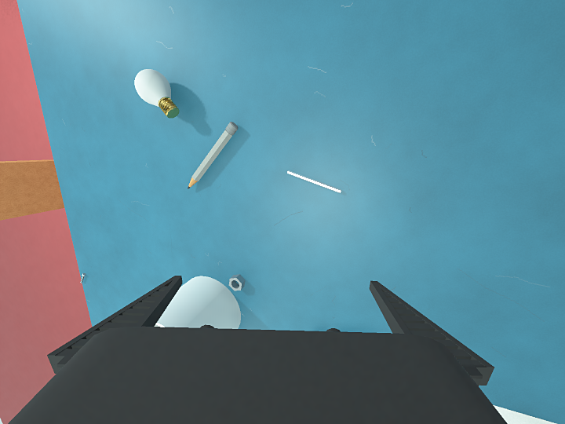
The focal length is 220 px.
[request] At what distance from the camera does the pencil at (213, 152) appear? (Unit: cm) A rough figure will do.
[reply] 22 cm
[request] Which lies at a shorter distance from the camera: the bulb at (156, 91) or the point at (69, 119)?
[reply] The bulb at (156, 91)
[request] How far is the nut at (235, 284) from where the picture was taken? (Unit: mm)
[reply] 263 mm
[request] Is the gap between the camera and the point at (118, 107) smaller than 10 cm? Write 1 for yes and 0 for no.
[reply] 0
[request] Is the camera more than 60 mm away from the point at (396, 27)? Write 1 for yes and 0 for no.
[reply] 1
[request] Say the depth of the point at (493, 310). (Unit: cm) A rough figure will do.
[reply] 18 cm
